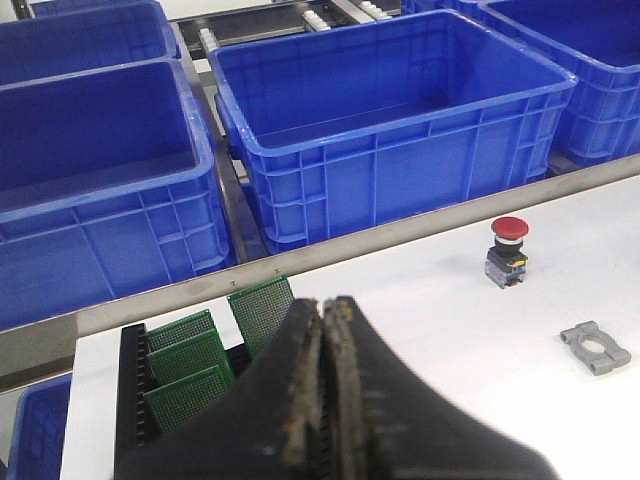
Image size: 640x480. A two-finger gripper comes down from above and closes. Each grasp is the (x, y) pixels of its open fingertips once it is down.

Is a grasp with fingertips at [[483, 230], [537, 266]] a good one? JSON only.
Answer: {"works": true}

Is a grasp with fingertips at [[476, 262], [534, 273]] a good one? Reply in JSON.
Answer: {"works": false, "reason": "misses"}

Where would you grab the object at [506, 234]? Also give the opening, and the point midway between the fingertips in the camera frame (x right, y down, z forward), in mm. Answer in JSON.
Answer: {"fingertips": [[480, 244], [535, 252]], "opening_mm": 59, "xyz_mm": [211, 34, 557]}

